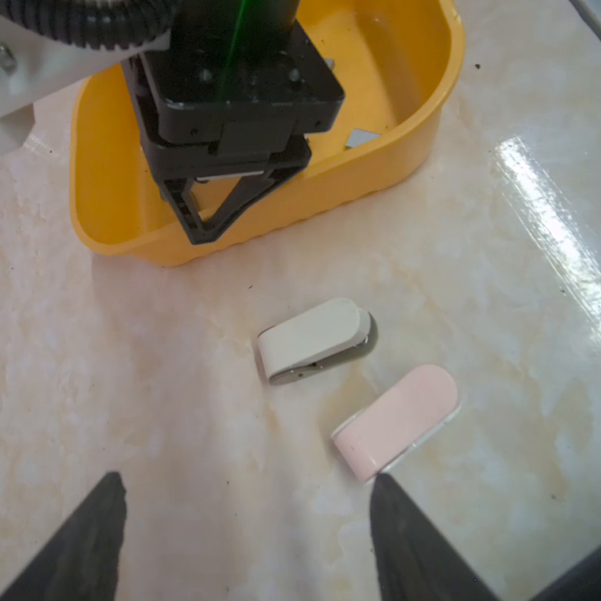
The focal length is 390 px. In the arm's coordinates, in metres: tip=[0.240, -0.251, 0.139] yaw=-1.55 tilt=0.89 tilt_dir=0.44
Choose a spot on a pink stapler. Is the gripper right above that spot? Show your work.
Pink stapler: pixel (396, 418)
Spot straight below the gripper: (339, 455)
Offset right in the picture ≈ 0.028 m
Offset up in the picture ≈ 0.015 m
Picture right, in the arm's axes = (cos(yaw), sin(yaw)) = (cos(-1.55), sin(-1.55)) = (0.021, -1.000)
Picture up, in the arm's axes = (-sin(yaw), cos(yaw)) = (1.000, 0.021)
Move = offset right × picture right + offset up × picture up = 0.028 × (0.021, -1.000) + 0.015 × (1.000, 0.021) = (0.016, -0.028) m
Target = tip + move = (0.240, -0.251) + (0.016, -0.028) = (0.256, -0.279) m
Length of the move = √(0.016² + (-0.028)²) = 0.032 m
Lined up (within 0.02 m)? 0.032 ≥ 0.02, so no
